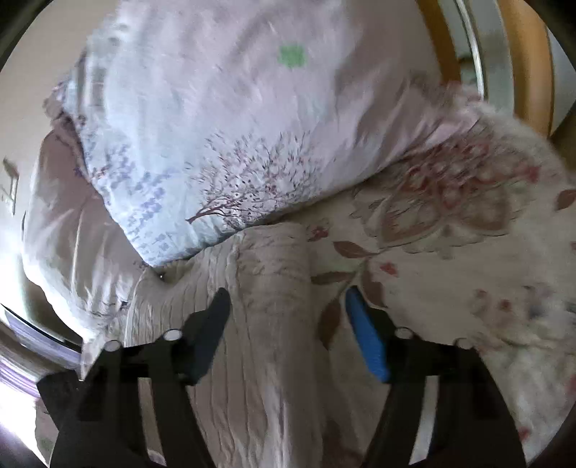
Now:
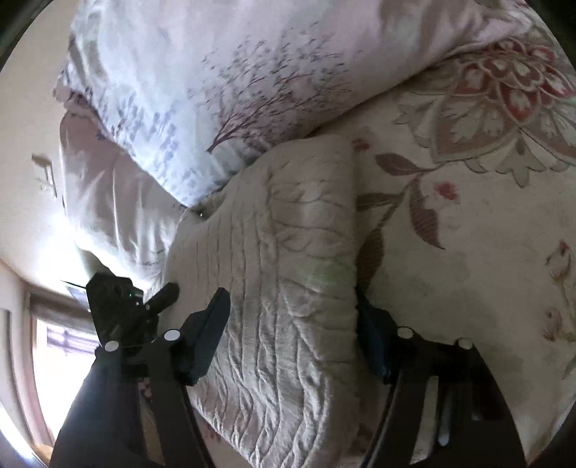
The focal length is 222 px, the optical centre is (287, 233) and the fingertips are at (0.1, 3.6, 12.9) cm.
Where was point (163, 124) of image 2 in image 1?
[151, 185]
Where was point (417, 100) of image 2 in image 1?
[369, 197]
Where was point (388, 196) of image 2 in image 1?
[344, 273]
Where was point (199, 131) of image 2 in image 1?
[186, 201]
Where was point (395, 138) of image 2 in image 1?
[349, 229]
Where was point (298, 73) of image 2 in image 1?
[284, 171]
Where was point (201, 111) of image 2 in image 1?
[192, 184]
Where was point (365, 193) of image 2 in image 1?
[325, 272]
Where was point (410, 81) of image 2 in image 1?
[366, 182]
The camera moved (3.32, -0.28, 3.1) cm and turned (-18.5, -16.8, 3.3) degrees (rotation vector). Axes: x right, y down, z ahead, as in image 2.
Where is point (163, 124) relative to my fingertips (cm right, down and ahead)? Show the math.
Same point in image 1: (151, 185)
Lens distortion: too large to triangulate
Depth ≈ 16.9 cm
Right of the camera ≈ -11.9 cm
Down from the camera ≈ -10.5 cm
Offset = (right, down, depth) − fingertips = (-11.9, -10.5, 16.9) − (0.1, 3.6, 12.9) = (-12.0, -14.1, 4.0) cm
If I closed now, would that point be between the fingertips? no
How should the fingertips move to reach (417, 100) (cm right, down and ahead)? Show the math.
Same point in image 1: (369, 197)
Lens distortion: too large to triangulate
Depth ≈ 11.1 cm
Right of the camera ≈ 8.8 cm
Down from the camera ≈ -9.1 cm
Offset = (right, down, depth) − fingertips = (8.8, -9.1, 11.1) − (0.1, 3.6, 12.9) = (8.7, -12.7, -1.8) cm
If I closed now, would that point be between the fingertips? no
